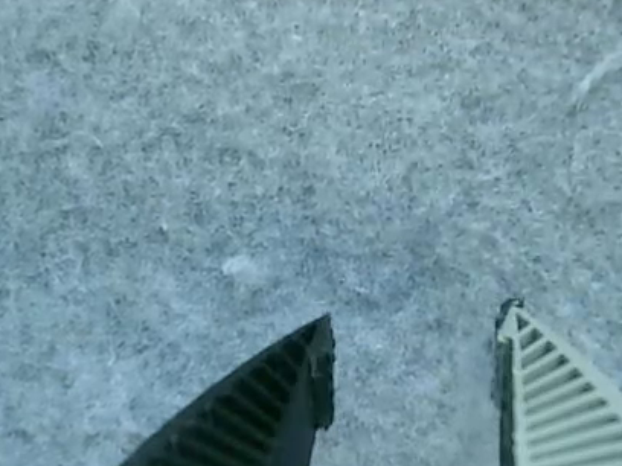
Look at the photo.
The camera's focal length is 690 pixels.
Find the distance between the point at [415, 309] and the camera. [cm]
14.5 centimeters.

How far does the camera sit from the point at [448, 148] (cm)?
14.4 centimeters.

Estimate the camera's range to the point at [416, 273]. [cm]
14.5 centimeters.

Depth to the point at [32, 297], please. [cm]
16.0 centimeters.

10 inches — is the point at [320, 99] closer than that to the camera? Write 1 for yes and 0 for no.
1

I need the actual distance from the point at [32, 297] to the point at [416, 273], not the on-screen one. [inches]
3.4 inches.

